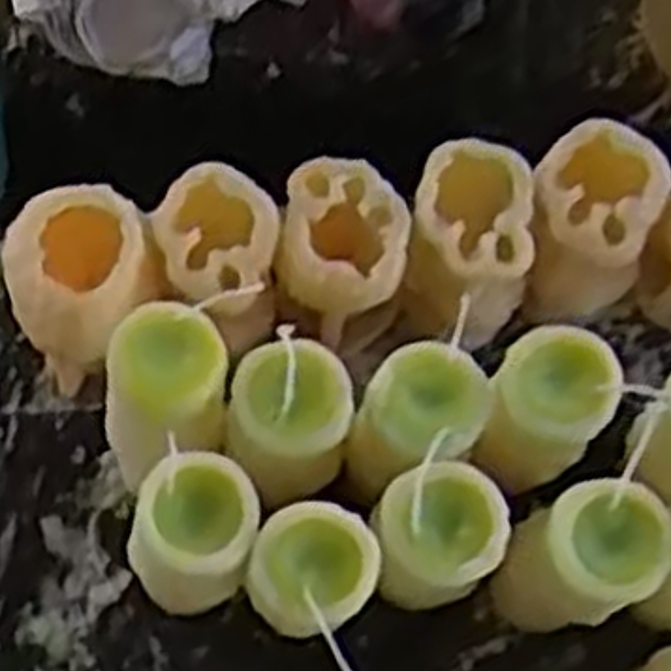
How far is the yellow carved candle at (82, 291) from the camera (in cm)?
68.5
